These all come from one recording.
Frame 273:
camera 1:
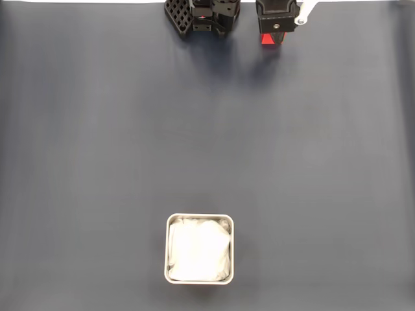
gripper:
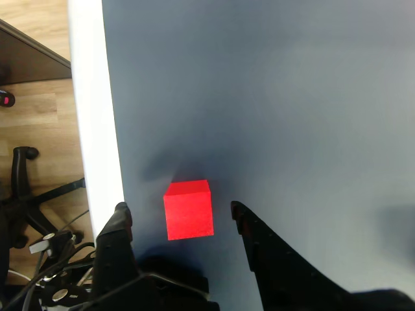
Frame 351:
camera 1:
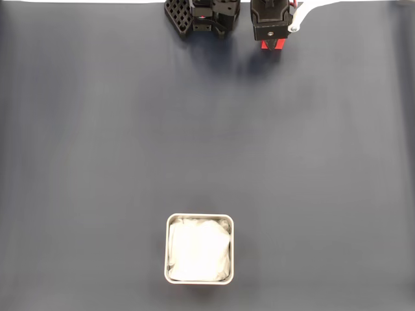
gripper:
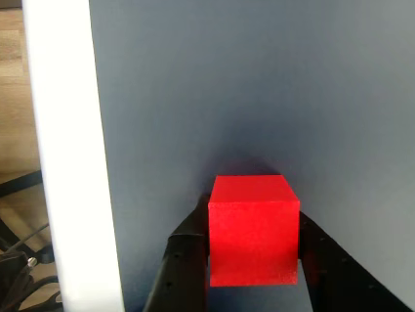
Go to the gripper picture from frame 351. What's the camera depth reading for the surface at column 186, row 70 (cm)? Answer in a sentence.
That's 14.8 cm.
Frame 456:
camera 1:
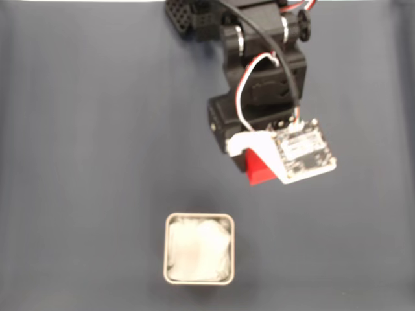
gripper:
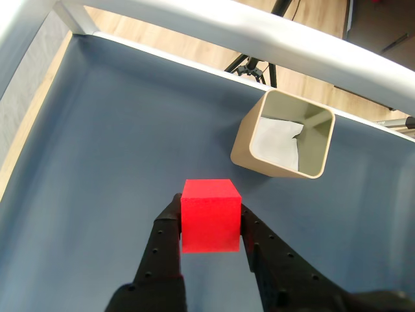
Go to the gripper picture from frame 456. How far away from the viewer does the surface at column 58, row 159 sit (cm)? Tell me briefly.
Close to 26.0 cm.
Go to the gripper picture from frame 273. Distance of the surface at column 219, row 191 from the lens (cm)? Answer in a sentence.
That's 16.8 cm.
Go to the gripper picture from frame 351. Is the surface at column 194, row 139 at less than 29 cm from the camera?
yep
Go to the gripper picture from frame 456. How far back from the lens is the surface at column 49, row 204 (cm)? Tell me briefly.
Maybe 25.5 cm.
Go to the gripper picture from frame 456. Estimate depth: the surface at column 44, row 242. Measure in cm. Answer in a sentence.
I'd say 25.3 cm.
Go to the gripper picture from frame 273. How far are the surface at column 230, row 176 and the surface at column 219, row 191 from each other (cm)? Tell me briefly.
Around 2.0 cm.
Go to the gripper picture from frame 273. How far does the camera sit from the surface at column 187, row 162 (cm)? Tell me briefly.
16.4 cm from the camera.
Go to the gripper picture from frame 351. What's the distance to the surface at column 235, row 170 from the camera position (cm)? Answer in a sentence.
Its depth is about 15.4 cm.
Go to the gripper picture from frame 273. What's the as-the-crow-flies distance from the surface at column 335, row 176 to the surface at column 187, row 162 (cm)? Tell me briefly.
Around 15.5 cm.
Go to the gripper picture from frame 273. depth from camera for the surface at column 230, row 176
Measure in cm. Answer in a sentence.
The surface at column 230, row 176 sits about 16.6 cm away.
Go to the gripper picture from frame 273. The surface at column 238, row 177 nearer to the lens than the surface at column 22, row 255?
yep
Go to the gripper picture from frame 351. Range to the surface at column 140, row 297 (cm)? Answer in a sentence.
The camera is 17.6 cm from the surface at column 140, row 297.
